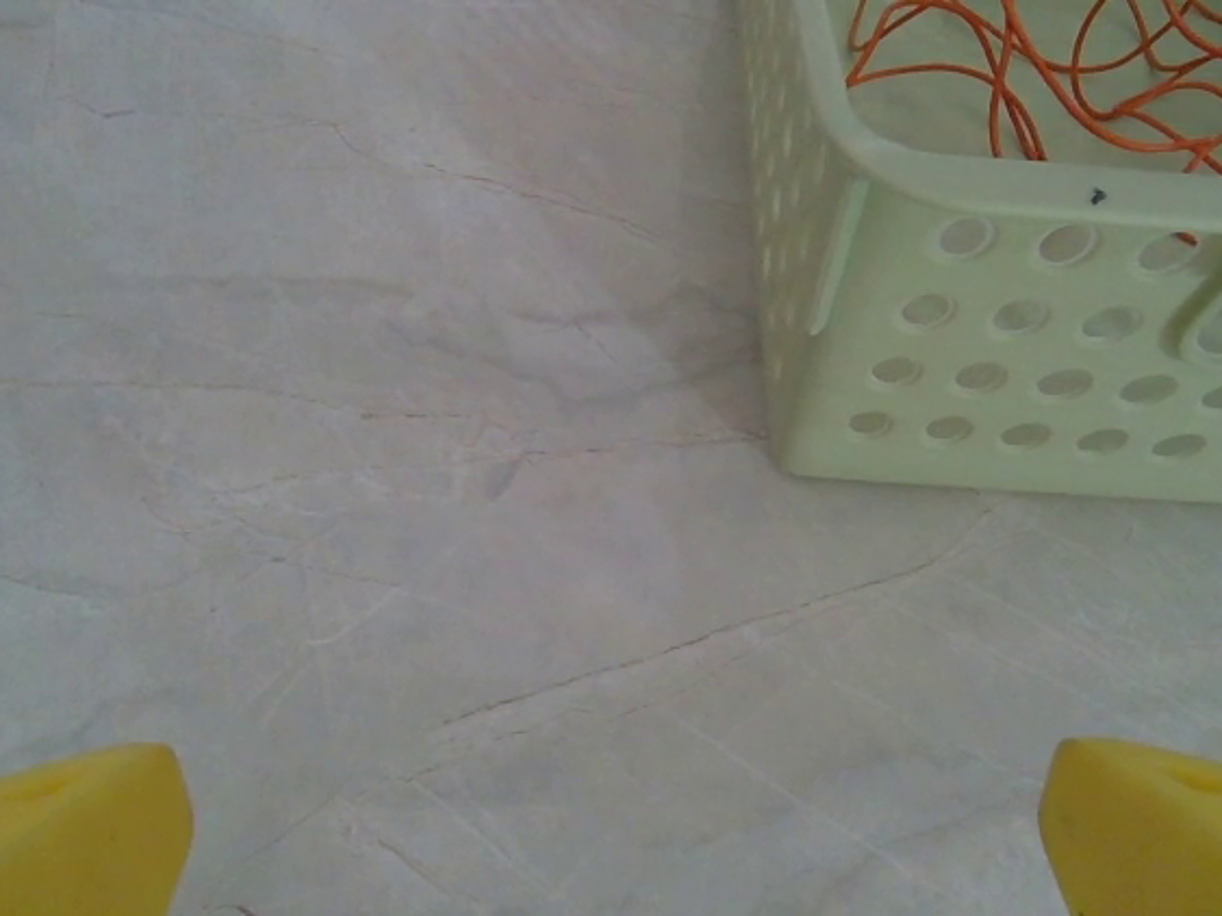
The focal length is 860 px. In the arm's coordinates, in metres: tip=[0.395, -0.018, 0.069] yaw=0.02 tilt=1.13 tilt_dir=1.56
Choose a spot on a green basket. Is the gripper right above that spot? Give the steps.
Green basket: at (1001, 324)
Where the gripper would land: (594, 895)
Offset right in the image ≈ 0.062 m
Offset up in the image ≈ 0.072 m
Image right, in the arm's axes = (cos(yaw), sin(yaw)) = (cos(0.02), sin(0.02)) = (1.000, 0.020)
Image up, in the arm's axes = (-sin(yaw), cos(yaw)) = (-0.020, 1.000)
Move = offset right × image right + offset up × image up = 0.062 × (1.000, 0.020) + 0.072 × (-0.020, 1.000) = (0.061, 0.073) m
Target = tip + move = (0.395, -0.018) + (0.061, 0.073) = (0.456, 0.055) m
Length of the move = √(0.061² + 0.073²) = 0.095 m
Lined up (within 0.02 m)? 0.095 ≥ 0.02, so no
